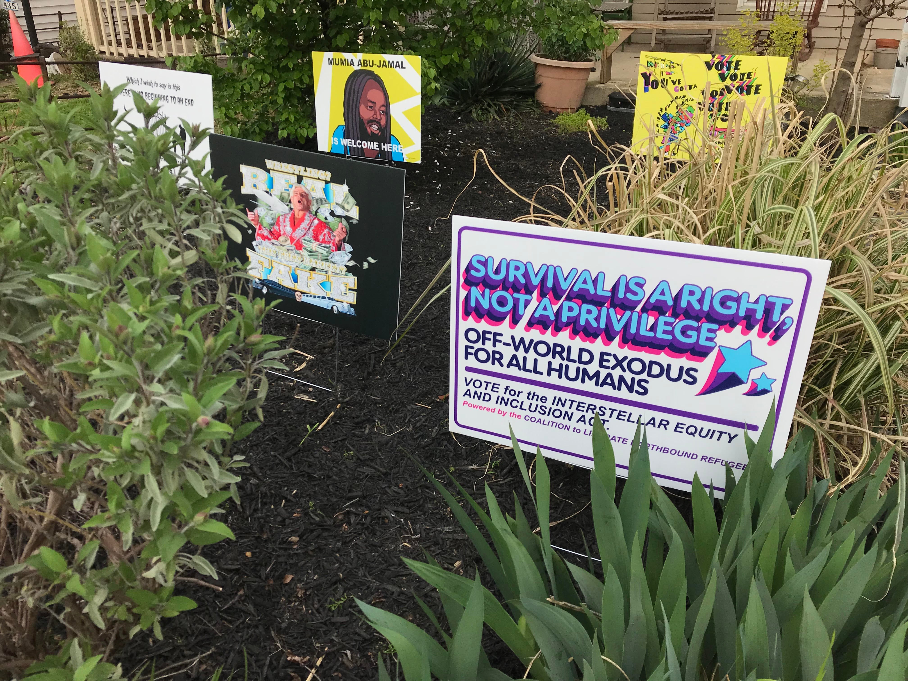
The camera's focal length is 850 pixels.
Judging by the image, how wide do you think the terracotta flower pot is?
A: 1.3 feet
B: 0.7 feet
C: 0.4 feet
A

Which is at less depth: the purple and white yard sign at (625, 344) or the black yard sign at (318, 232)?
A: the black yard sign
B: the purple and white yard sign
B

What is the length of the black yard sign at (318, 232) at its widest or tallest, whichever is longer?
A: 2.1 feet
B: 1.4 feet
A

